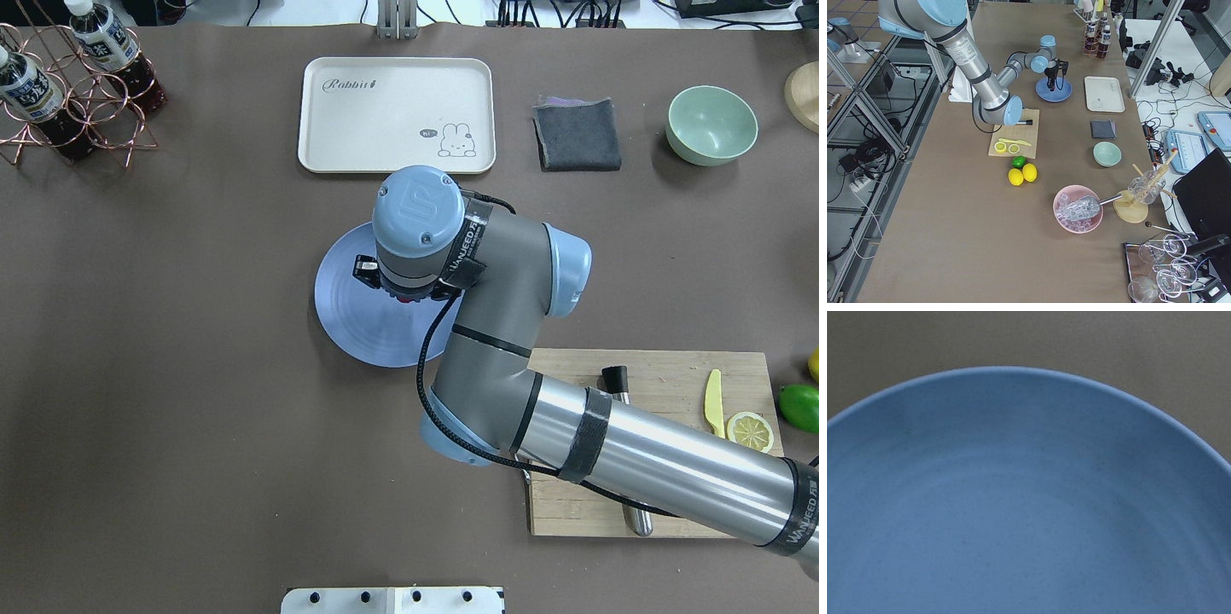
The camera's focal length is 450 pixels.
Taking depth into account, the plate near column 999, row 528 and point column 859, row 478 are 6.1 centimetres apart.
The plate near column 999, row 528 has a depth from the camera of 18.8 centimetres.
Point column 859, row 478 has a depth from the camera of 18.0 centimetres.
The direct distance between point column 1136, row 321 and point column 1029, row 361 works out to 5.1 centimetres.
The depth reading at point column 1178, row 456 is 17.5 centimetres.
